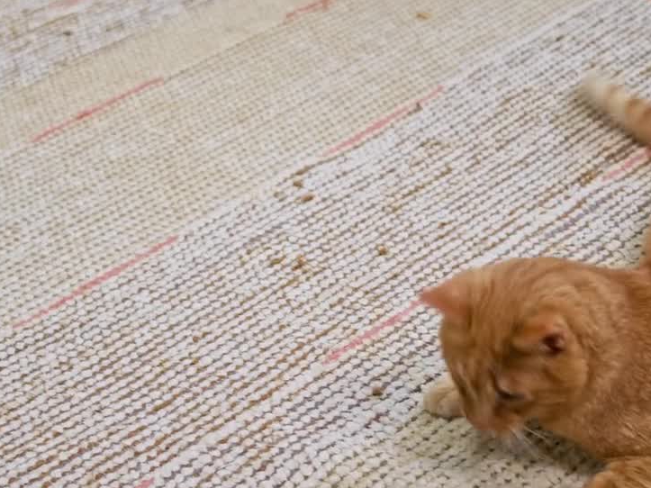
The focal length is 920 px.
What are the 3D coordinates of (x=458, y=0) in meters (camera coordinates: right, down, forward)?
(0.21, -0.38, 1.42)

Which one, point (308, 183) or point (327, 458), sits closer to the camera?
point (327, 458)

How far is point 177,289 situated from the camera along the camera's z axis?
1.07 metres

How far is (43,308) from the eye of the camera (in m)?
1.06

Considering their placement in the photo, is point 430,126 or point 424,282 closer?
point 424,282

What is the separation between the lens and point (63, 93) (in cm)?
134

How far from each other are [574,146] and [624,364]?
48 centimetres

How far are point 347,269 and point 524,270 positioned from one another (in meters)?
0.33

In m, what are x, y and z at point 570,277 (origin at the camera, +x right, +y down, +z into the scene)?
(0.21, 0.03, 0.77)

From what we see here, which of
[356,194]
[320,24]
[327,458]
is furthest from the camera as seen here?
[320,24]

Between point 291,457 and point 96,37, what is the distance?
32.0 inches

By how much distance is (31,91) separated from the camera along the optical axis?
4.42ft

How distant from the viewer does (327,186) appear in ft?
3.82

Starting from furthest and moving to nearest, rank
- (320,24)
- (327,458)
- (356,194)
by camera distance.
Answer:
(320,24) > (356,194) > (327,458)

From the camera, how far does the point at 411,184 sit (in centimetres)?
116

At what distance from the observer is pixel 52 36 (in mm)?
1436

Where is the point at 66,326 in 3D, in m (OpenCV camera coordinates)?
(-0.29, 0.09, 1.04)

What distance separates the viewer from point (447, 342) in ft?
2.55

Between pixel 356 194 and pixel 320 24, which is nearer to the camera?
pixel 356 194

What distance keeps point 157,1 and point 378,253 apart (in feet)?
2.14

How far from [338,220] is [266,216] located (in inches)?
3.5

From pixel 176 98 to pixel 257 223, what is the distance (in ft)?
0.94

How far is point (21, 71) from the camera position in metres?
1.38
